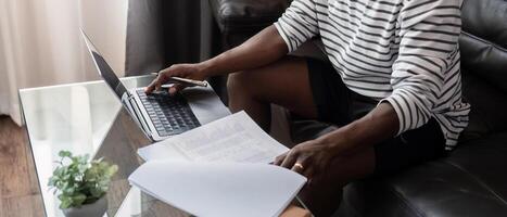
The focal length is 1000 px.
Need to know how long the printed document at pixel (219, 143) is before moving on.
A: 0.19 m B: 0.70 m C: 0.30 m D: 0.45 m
C
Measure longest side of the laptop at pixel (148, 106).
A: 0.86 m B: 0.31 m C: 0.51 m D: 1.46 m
B
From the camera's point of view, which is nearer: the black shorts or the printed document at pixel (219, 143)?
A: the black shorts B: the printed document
B
